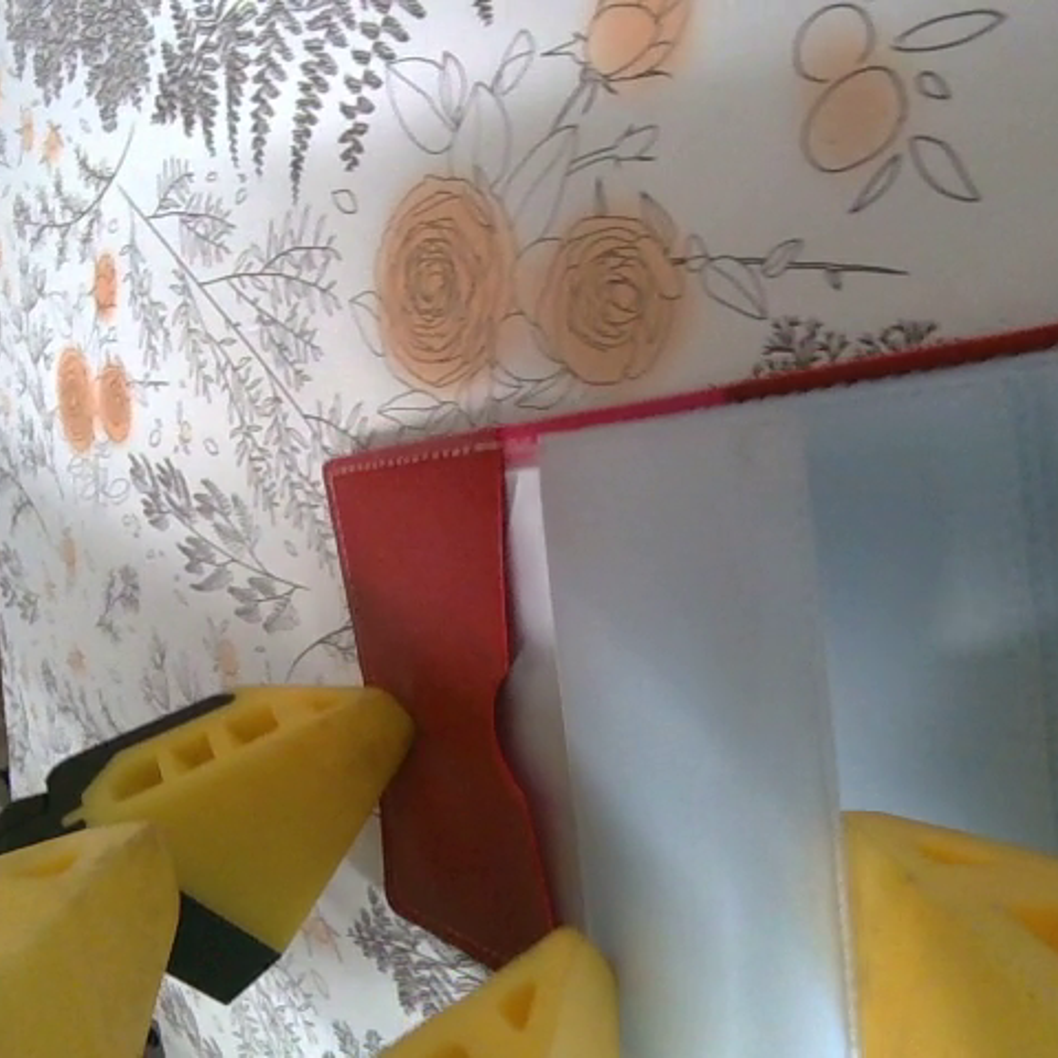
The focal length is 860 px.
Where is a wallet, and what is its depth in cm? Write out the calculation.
Location: (682, 629)
Endpoints: (745, 382), (848, 944)
Apparent size = sqrt((848 - 745)^2 + (944 - 382)^2) = 571 px
Real size ≈ 7.0 cm
Distance = focal length * real size / apparent size = 860 * 7.0 / 571 = 10.5 cm
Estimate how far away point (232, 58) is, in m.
0.209
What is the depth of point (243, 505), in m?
0.233
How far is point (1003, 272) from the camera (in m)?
0.094
